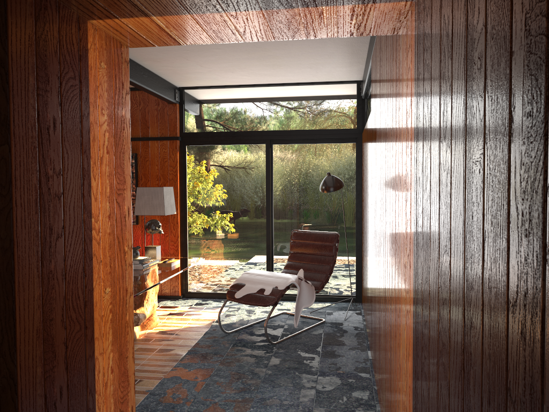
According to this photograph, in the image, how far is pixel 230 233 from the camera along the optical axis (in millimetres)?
5766

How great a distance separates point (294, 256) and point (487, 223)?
444 centimetres

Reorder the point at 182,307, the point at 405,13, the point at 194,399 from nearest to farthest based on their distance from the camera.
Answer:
the point at 405,13
the point at 194,399
the point at 182,307

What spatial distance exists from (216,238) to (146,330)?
1.59 meters

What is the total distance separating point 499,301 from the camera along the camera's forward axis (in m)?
0.70

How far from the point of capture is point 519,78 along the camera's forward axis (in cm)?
62

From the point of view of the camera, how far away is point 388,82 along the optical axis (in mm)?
2353

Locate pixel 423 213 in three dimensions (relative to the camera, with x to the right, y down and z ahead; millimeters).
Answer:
(423, 22, 1348)

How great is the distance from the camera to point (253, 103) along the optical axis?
566 cm

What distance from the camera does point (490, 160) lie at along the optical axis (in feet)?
2.43

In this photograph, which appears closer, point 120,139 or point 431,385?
point 431,385

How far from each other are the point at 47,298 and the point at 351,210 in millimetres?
4453

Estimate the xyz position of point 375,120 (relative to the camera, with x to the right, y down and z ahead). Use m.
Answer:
(0.70, -0.59, 3.30)

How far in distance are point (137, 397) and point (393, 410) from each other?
1.74 metres

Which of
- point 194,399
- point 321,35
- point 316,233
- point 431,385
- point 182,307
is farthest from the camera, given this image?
point 182,307

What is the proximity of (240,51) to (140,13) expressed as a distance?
9.08ft

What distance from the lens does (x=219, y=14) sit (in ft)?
5.31

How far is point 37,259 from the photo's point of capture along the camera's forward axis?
1393 mm

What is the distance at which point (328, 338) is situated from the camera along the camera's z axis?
14.0 feet

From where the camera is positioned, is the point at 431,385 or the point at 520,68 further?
the point at 431,385

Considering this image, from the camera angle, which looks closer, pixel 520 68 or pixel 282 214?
pixel 520 68

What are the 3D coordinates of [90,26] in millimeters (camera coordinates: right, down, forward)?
(-654, -639, 1688)

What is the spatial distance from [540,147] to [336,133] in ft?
16.5
